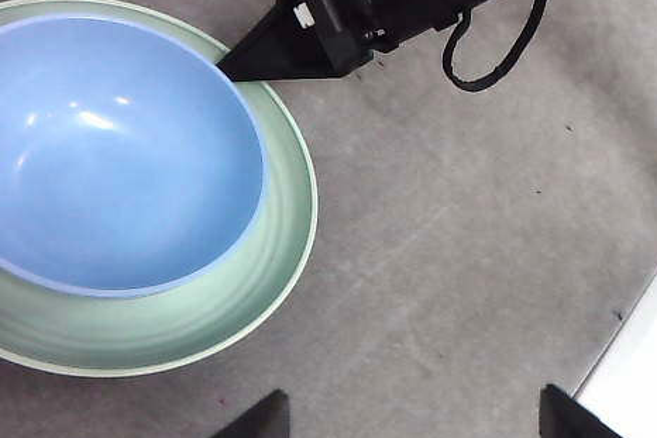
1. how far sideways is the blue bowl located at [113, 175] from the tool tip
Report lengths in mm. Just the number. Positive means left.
152
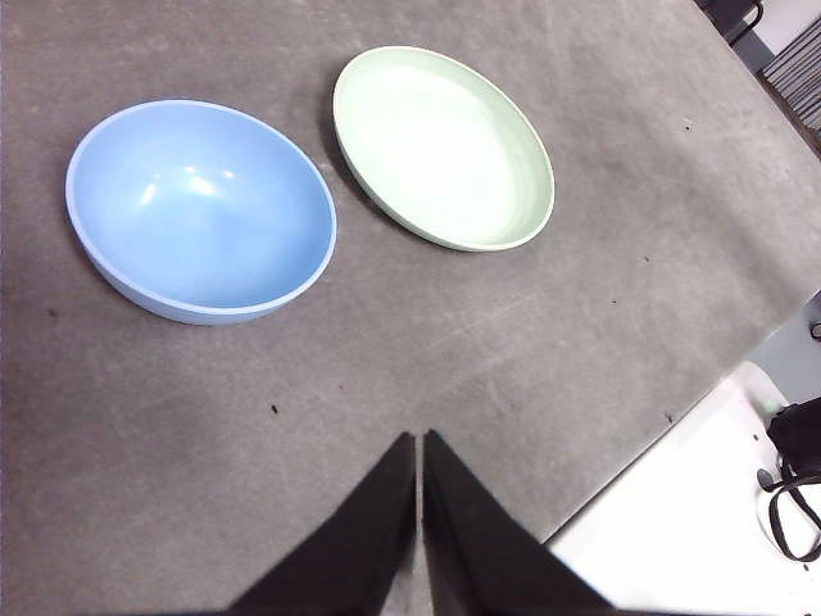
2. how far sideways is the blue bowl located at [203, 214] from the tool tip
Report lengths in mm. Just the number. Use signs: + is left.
134
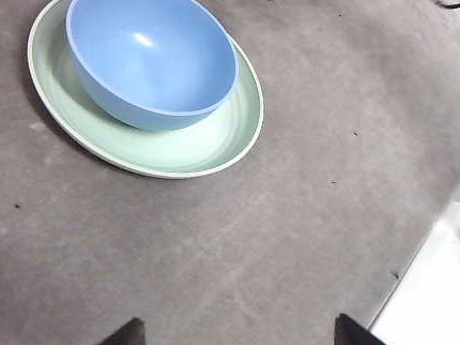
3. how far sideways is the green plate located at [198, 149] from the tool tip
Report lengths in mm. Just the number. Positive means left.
38
